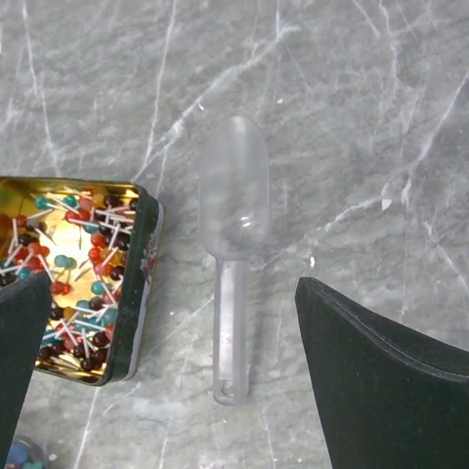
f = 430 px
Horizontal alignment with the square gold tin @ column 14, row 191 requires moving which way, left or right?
Left, that's it.
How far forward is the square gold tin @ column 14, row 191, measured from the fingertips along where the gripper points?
22.4 cm along the approach axis.
